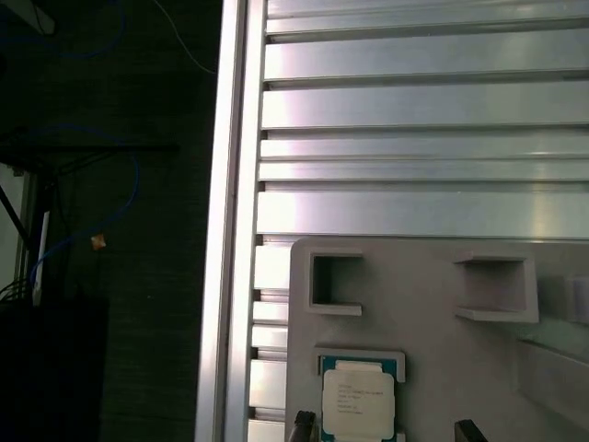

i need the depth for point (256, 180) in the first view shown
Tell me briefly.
About 258 millimetres from the camera.
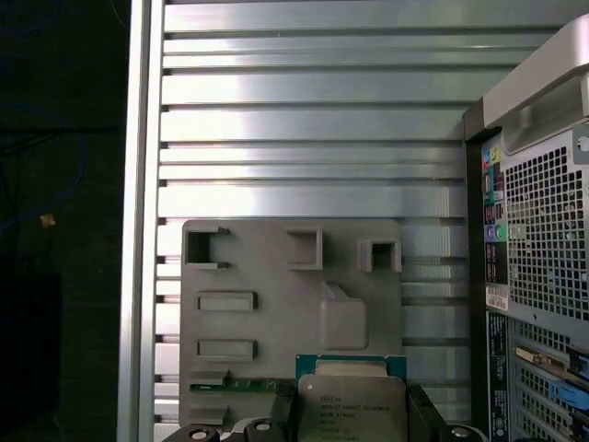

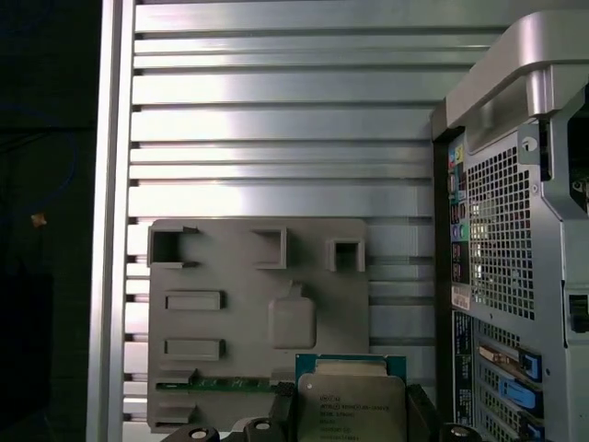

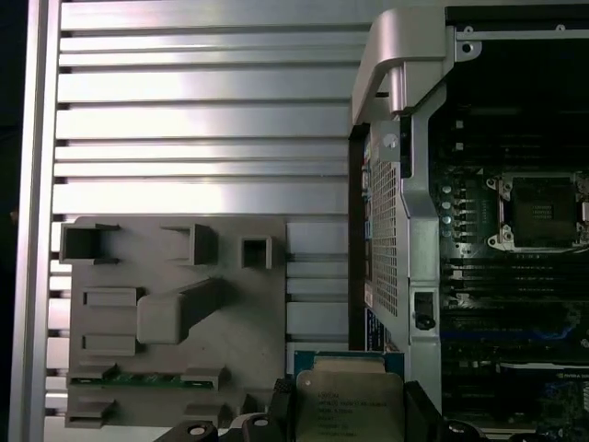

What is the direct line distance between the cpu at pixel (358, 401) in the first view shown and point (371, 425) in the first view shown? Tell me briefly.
17 millimetres or so.
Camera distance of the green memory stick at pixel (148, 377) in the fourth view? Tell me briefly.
Depth: 343 millimetres.
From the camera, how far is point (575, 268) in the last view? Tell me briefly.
Depth: 330 millimetres.
